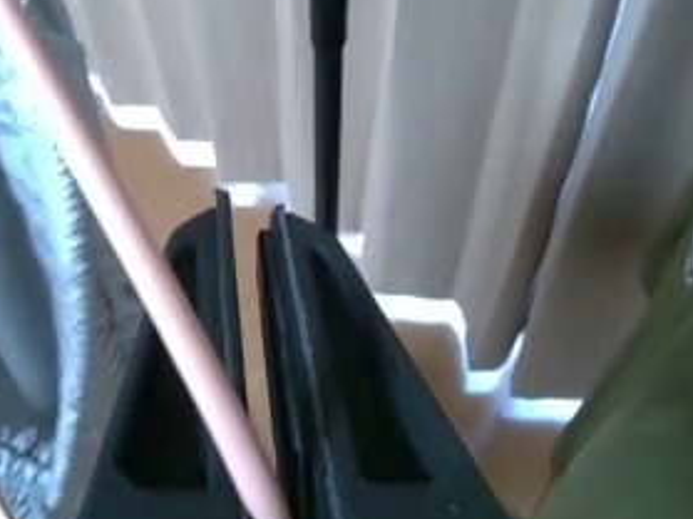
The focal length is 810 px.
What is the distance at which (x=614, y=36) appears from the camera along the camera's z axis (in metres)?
0.698

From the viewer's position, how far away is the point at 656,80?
69.3 centimetres

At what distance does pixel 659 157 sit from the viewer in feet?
2.459

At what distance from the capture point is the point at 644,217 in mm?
816

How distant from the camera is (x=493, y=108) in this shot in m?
0.854

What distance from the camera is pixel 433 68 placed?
79.6 cm

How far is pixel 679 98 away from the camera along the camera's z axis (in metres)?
0.694
